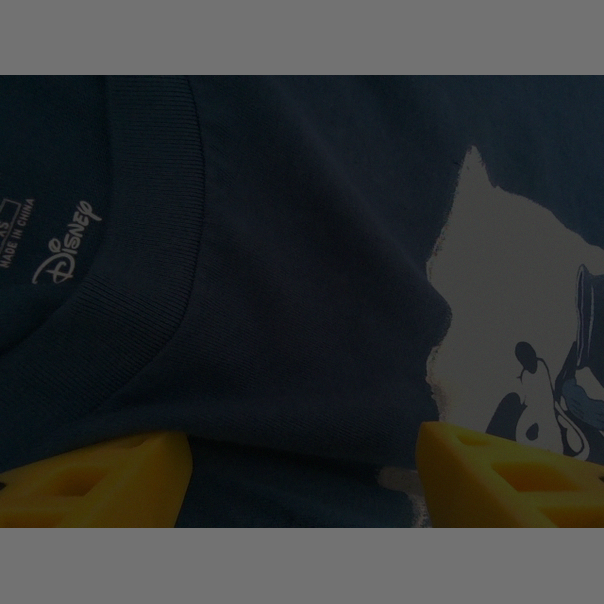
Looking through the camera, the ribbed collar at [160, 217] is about 9.0 cm away.
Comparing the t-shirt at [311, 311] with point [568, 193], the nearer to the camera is the t-shirt at [311, 311].
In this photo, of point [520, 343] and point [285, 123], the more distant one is point [520, 343].
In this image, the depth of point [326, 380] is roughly 10.3 cm.
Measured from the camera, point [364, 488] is 10.8 cm away.
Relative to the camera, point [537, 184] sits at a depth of 16.5 cm.
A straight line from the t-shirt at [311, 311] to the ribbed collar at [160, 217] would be 4.7 cm long.
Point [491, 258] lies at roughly 14.9 cm from the camera.
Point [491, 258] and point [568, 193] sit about 6.7 cm from each other.
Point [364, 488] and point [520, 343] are 9.3 cm apart.
